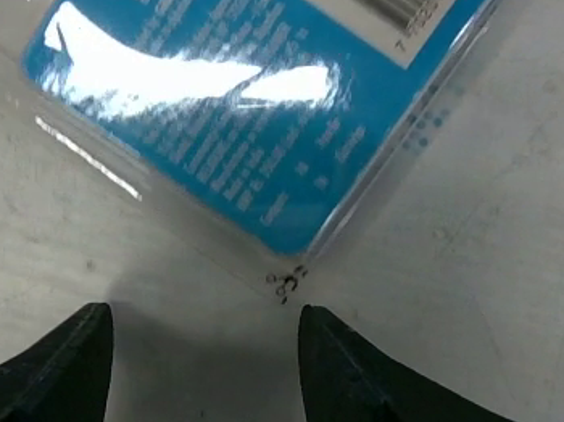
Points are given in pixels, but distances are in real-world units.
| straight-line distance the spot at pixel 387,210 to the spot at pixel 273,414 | 5.7 centimeters |
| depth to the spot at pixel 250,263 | 15.2 centimeters |
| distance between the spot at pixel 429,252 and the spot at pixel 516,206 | 2.2 centimeters |
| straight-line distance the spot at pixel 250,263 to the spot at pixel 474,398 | 6.3 centimeters |
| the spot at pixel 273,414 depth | 15.6 centimeters |
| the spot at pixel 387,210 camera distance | 15.2 centimeters |
